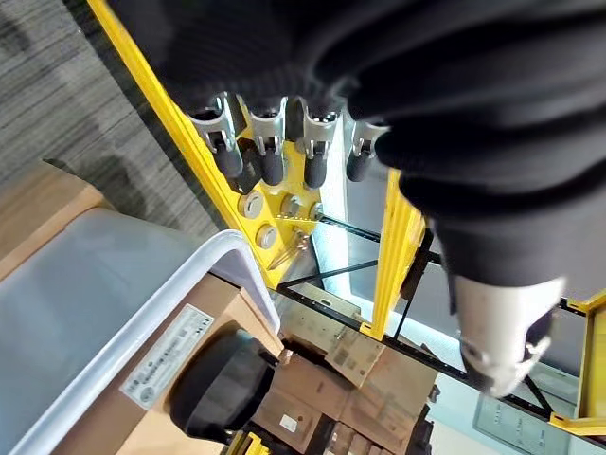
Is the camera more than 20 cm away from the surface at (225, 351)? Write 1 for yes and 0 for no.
1
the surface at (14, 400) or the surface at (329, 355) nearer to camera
The surface at (14, 400)
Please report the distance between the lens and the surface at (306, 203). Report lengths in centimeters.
111.4 cm
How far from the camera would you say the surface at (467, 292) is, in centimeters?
7.6 cm
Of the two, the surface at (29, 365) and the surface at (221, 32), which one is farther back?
The surface at (29, 365)
